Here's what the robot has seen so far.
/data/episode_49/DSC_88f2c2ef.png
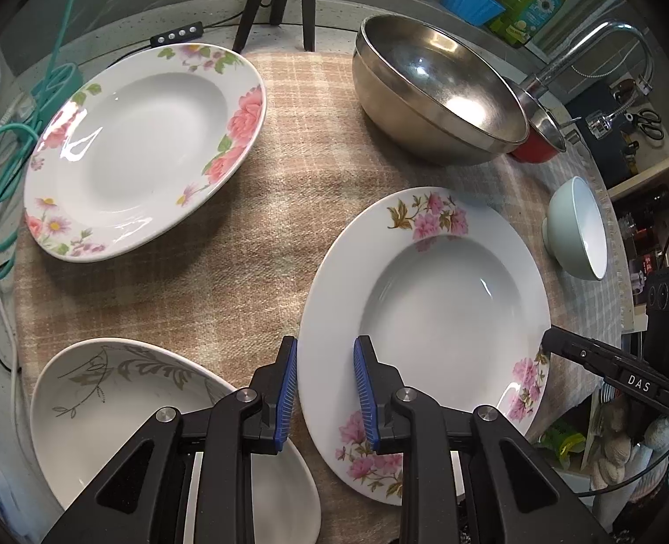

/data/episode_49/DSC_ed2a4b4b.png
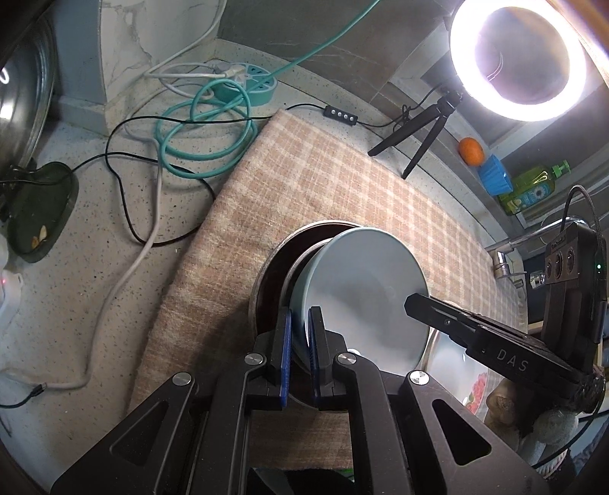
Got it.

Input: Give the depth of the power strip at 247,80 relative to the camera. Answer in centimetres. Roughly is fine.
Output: 31 cm
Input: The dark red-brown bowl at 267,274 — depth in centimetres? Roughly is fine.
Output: 14 cm
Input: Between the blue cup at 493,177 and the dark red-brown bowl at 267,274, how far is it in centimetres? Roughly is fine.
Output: 62 cm
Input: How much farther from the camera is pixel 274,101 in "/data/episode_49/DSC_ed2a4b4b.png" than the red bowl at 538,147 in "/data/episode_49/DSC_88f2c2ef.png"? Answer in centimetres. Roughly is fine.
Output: 16 cm
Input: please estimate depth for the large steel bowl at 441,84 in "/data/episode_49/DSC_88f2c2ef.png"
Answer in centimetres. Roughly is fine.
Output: 18 cm
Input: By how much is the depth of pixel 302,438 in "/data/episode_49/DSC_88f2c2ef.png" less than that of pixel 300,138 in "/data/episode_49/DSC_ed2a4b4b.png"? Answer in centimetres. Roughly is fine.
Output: 17 cm
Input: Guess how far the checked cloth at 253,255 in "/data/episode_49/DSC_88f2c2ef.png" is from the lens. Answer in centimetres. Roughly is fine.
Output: 14 cm
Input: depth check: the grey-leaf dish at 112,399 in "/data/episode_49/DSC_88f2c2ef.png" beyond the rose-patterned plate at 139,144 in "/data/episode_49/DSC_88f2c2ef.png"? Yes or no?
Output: no
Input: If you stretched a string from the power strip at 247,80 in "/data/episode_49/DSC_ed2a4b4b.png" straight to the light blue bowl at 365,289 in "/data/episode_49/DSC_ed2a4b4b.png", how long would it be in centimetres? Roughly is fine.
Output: 37 cm
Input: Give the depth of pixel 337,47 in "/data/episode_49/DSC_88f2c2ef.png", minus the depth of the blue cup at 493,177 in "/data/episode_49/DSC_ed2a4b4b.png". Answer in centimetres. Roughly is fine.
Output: -16 cm
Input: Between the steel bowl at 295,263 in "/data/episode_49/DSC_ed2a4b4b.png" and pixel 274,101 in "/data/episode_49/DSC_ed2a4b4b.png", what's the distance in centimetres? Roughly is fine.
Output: 35 cm
